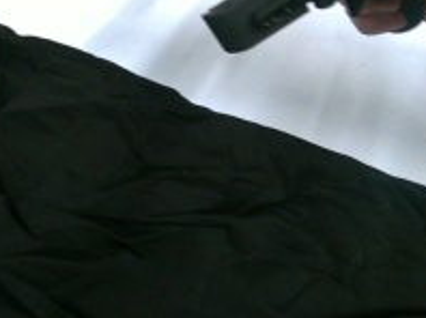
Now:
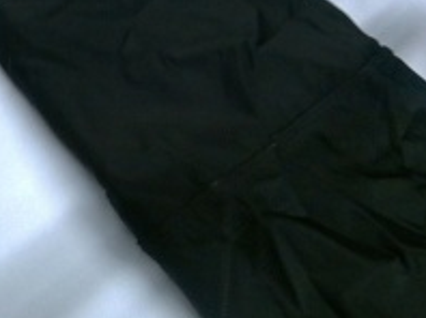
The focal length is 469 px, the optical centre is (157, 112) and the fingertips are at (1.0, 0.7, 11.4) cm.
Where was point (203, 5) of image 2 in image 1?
out of view
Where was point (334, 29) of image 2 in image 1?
[72, 69]
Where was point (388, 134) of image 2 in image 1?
[127, 144]
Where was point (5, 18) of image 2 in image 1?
out of view
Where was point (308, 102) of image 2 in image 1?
[47, 144]
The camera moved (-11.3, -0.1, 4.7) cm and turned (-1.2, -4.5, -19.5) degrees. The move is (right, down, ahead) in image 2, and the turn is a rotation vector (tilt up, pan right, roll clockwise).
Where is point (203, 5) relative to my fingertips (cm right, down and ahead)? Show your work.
Same point in image 1: out of view, so can't triangulate
Depth ≈ 23.7 cm
Right of the camera = (x - centre x) × depth / focal length = (203 - 157) × 23.7 / 469 = 2.3 cm
Down from the camera = (y - centre y) × depth / focal length = (5 - 112) × 23.7 / 469 = -5.4 cm
From the fingertips = (right, down, depth) - fingertips = (2.3, -5.4, 23.7) - (1.0, 0.7, 11.4) = (1.3, -6.1, 12.3) cm
Is that point where the fingertips would close? no
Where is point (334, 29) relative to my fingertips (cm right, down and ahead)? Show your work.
Same point in image 1: (72, 69)
Lens distortion: small
With the camera's turn undone = (72, 69) rotated by (1.2, 4.5, 19.5) degrees = (129, 40)
Disparity in x = 129 - 334 = -205 px
Pixels from centre = 129 - 157 = -28 px
Depth = (focal length × move right - pixels from centre × move ahead) / disparity = (469 × (-11.3) - (-28) × 4.7) / (-205) = (-5299.7 - (-131.6)) / (-205) = -5168.1 / (-205) = 25.2 cm
Right of the camera = (x - centre x) × depth / focal length = (334 - 157) × 25.2 / 469 = 9.5 cm
Down from the camera = (y - centre y) × depth / focal length = (29 - 112) × 25.2 / 469 = -4.5 cm
From the fingertips = (right, down, depth) - fingertips = (9.5, -4.5, 25.2) - (1.0, 0.7, 11.4) = (8.5, -5.2, 13.8) cm
Is that point where the fingertips would close? no
